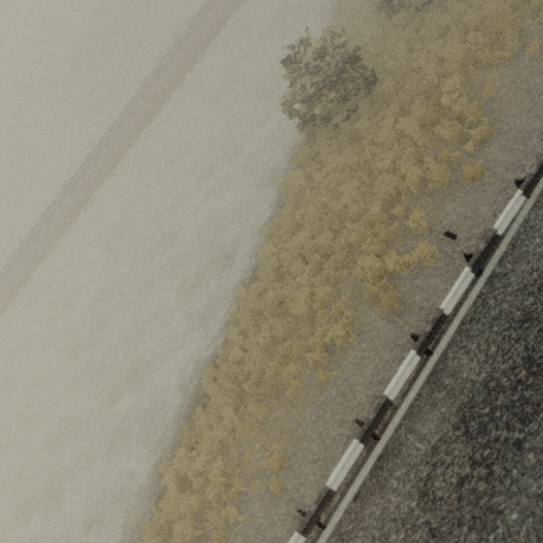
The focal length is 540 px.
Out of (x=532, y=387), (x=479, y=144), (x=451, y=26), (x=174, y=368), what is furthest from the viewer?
(x=451, y=26)

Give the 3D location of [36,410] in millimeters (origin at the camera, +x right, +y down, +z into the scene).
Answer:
(-10565, 6237, 22574)

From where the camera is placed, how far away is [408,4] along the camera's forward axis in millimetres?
21110

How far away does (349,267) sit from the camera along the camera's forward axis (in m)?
14.9

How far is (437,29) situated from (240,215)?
29.2 feet

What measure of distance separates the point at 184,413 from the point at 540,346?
9.49 m

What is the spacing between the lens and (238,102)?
28.2 metres

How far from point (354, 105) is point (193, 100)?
1632 cm

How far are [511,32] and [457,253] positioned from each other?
694cm

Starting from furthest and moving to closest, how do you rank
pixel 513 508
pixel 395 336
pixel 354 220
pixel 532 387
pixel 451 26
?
pixel 451 26 → pixel 354 220 → pixel 395 336 → pixel 532 387 → pixel 513 508

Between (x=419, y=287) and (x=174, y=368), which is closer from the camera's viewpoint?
(x=419, y=287)

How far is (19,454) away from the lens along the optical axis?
835 inches

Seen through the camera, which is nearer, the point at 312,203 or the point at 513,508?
the point at 513,508

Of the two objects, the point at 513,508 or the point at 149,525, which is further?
the point at 149,525

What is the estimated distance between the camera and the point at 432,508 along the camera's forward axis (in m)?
9.59

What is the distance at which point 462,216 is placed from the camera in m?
13.5

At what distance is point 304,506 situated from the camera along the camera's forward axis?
11267 mm

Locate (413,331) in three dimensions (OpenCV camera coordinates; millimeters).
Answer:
(2953, 1309, 12354)

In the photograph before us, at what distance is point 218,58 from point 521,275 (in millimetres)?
28402

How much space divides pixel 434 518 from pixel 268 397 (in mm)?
5241
